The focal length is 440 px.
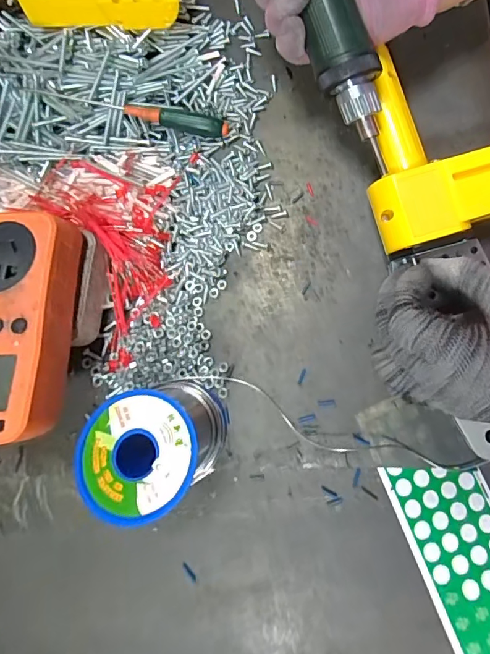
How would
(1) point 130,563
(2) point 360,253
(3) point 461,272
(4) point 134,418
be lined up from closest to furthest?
(3) point 461,272 → (4) point 134,418 → (2) point 360,253 → (1) point 130,563

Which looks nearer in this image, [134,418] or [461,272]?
[461,272]

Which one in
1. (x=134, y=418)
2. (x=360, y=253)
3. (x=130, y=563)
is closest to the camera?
(x=134, y=418)

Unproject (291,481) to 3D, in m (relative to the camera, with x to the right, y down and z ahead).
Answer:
(0.035, 0.094, 0.323)

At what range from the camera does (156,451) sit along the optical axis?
0.277m

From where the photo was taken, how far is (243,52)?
32.9cm

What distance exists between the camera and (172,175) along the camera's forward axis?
33.2 centimetres

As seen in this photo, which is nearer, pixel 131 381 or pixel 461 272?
pixel 461 272

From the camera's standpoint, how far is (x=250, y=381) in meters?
0.330

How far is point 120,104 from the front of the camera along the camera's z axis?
1.066ft

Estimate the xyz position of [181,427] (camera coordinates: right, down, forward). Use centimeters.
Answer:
(-3.1, 4.8, 27.5)

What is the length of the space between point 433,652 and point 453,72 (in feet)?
1.295

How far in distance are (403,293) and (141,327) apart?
191 mm

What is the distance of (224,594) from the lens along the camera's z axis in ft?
1.099

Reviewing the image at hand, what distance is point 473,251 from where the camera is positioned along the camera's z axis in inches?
10.46

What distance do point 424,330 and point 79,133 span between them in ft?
0.943

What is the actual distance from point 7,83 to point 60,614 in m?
0.365

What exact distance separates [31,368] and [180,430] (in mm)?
88

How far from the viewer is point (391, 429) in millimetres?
308

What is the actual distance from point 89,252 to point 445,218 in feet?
0.776

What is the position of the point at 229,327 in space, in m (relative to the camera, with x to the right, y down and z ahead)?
(-0.008, -0.006, 0.331)

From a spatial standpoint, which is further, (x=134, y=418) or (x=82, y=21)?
(x=82, y=21)

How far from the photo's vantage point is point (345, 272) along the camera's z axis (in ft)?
1.029
